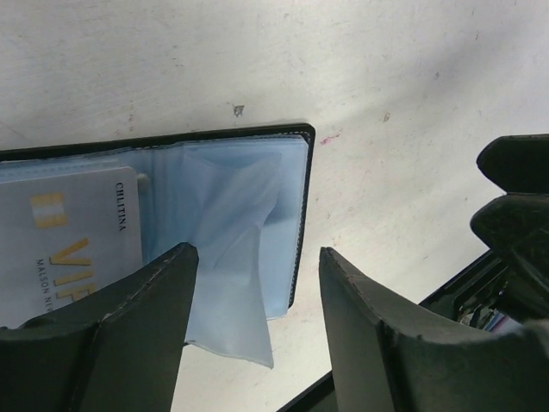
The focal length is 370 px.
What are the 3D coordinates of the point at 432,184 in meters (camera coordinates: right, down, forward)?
(0.111, -0.015, 0.263)

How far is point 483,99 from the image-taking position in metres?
0.26

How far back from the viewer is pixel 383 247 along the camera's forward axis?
0.26 metres

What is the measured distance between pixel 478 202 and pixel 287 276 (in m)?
0.22

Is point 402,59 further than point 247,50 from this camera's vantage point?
Yes

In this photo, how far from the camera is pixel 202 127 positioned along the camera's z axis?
14.3 centimetres

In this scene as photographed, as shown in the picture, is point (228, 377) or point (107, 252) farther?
point (228, 377)

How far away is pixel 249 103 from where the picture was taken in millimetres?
151

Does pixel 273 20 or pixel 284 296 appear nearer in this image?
pixel 273 20

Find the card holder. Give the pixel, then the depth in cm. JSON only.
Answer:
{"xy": [298, 215], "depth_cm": 17.7}

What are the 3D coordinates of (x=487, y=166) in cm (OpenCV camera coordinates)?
(8.1, -1.5, 14.3)

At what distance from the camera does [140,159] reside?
13.0 cm

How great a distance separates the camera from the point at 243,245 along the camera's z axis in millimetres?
158

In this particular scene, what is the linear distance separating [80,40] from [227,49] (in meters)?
0.05

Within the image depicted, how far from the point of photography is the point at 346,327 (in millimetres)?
96

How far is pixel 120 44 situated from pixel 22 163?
4.7cm

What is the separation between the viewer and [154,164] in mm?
133

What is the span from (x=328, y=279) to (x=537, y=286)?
0.06m
